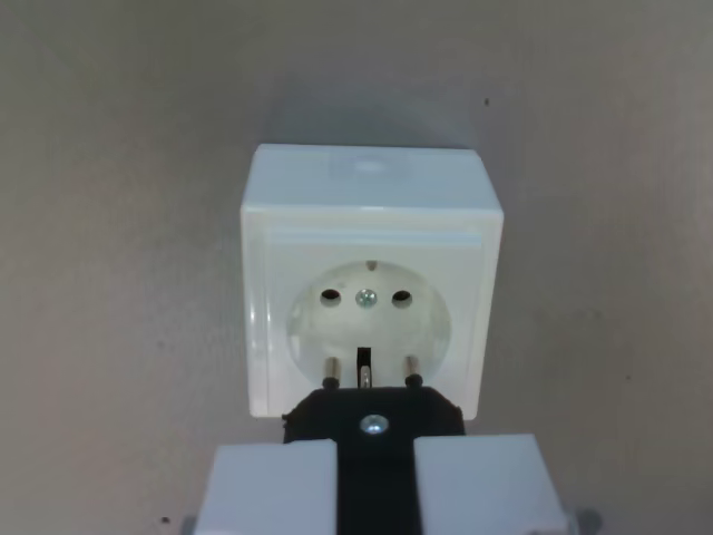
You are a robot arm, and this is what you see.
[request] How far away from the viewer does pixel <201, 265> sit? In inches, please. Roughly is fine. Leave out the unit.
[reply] 8
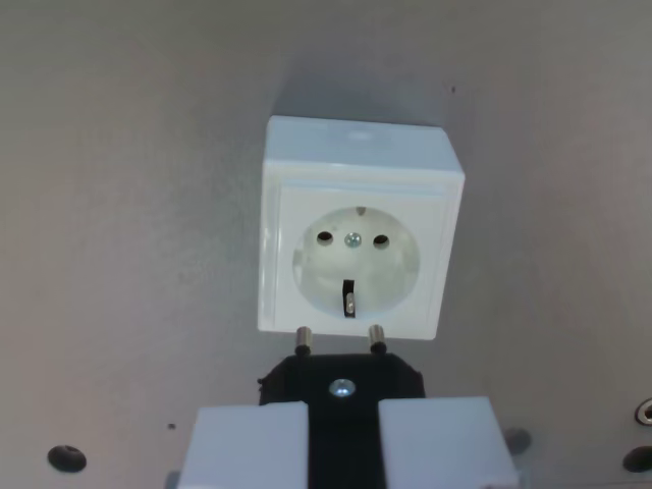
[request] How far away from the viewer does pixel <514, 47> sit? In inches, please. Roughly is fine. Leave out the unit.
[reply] 8
